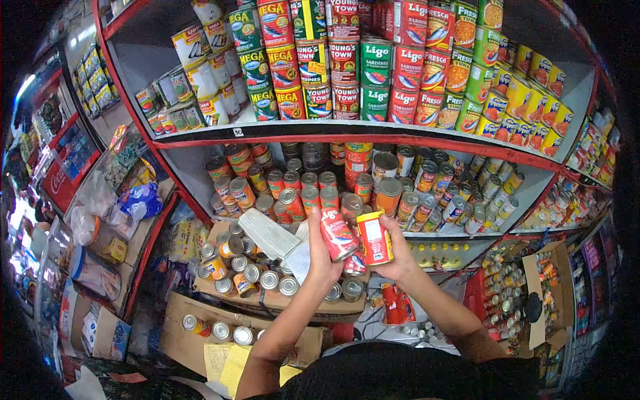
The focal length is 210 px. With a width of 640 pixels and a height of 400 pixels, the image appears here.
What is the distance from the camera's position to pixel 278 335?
293mm

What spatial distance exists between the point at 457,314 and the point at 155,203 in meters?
0.818

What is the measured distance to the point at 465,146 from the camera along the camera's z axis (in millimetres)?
338

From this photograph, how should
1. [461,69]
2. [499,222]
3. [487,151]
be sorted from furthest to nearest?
[499,222] → [487,151] → [461,69]

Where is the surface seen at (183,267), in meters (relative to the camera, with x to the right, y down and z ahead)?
(-0.564, 0.293, 0.693)

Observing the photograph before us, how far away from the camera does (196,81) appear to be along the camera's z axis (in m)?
0.306

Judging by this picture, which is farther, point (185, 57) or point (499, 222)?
point (499, 222)

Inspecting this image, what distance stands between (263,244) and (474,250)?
0.997 meters

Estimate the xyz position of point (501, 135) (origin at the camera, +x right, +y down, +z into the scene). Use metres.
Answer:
(0.402, -0.139, 0.295)

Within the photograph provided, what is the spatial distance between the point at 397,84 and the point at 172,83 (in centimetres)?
45.5

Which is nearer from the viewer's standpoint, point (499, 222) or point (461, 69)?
point (461, 69)

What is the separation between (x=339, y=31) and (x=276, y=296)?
1.964ft

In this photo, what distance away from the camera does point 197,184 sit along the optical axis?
638 millimetres

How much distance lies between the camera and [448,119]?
0.324 meters

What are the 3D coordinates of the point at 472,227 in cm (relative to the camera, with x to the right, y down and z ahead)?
(54.1, 10.0, 56.0)

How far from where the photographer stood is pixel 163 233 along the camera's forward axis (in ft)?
2.484

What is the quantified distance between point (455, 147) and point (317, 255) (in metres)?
0.347

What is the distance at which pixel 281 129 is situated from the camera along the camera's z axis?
1.285 ft

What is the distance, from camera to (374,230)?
1.063ft

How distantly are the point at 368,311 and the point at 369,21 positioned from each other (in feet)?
4.842

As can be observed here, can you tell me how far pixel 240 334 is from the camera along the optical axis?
0.404 meters

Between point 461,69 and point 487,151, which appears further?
point 487,151

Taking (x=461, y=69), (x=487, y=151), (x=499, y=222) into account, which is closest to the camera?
(x=461, y=69)
